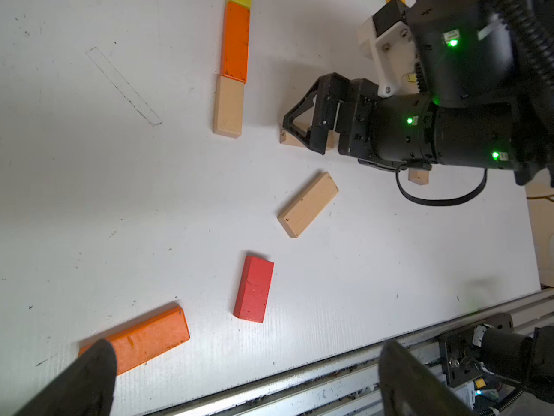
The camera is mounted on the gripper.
The arm's lateral step to align the jaws with the orange block at (162, 332) is 3.0 inches left.
The TCP must translate sideways to align with the red block at (256, 276), by 0.4 inches right.
Seen from the camera, the beige block at (307, 205) lies at a depth of 13.4 inches.
The arm's lateral step to align the jaws with the beige block at (307, 205) is 2.8 inches right.
